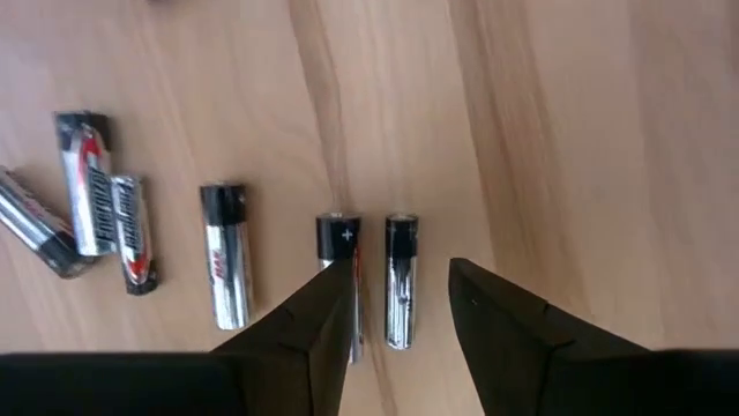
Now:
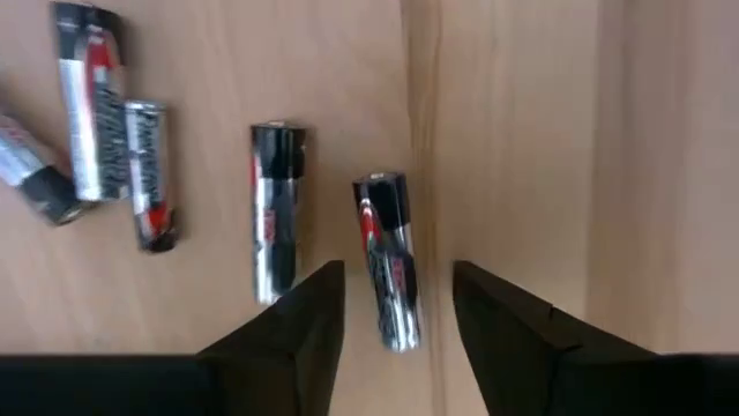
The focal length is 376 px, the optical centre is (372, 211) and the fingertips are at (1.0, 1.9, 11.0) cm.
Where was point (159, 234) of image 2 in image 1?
[143, 278]
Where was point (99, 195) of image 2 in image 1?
[95, 251]
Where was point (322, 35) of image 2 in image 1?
[252, 112]
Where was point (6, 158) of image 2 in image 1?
[29, 229]
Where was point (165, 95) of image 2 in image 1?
[142, 169]
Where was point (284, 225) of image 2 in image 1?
[230, 263]
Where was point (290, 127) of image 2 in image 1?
[229, 185]
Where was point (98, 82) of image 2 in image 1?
[91, 166]
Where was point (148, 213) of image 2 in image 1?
[132, 262]
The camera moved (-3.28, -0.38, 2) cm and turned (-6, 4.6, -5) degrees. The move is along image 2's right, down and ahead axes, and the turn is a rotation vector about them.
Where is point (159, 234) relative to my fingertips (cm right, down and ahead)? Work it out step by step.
In image 1: (143, 278)
Lens distortion: small
With the camera's turn undone = (143, 278) rotated by (6, -4.6, 5) degrees = (99, 218)
Disparity in x = 99 - 159 = -60 px
Pixels from centre = 99 - 372 = -273 px
Depth = (focal length * move right - pixels from centre * move ahead) / disparity = (376 * (-3.28) - (-273) * 2) / (-60) = (-1233.28 - (-546)) / (-60) = -687.28 / (-60) = 11.5 cm
Right of the camera = (x - centre x) * depth / focal length = (159 - 372) * 11.5 / 376 = -6.5 cm
Down from the camera = (y - centre y) * depth / focal length = (234 - 211) * 11.5 / 376 = 0.7 cm
Offset = (right, down, depth) - fingertips = (-6.5, 0.7, 11.5) - (1.0, 1.9, 11.0) = (-7.5, -1.2, 0.5) cm
Would closing now pinch that exact spot? no
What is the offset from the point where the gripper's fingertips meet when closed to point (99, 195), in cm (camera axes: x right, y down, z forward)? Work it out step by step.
In image 1: (95, 251)
Lens distortion: small
With the camera's turn undone = (95, 251) rotated by (6, -4.6, 5) degrees = (45, 186)
Disparity in x = 45 - 99 = -54 px
Pixels from centre = 45 - 372 = -327 px
Depth = (focal length * move right - pixels from centre * move ahead) / disparity = (376 * (-3.28) - (-327) * 2) / (-54) = (-1233.28 - (-654)) / (-54) = -579.28 / (-54) = 10.7 cm
Right of the camera = (x - centre x) * depth / focal length = (99 - 372) * 10.7 / 376 = -7.8 cm
Down from the camera = (y - centre y) * depth / focal length = (195 - 211) * 10.7 / 376 = -0.5 cm
Offset = (right, down, depth) - fingertips = (-7.8, -0.5, 10.7) - (1.0, 1.9, 11.0) = (-8.8, -2.4, -0.3) cm
Would closing now pinch that exact spot? no
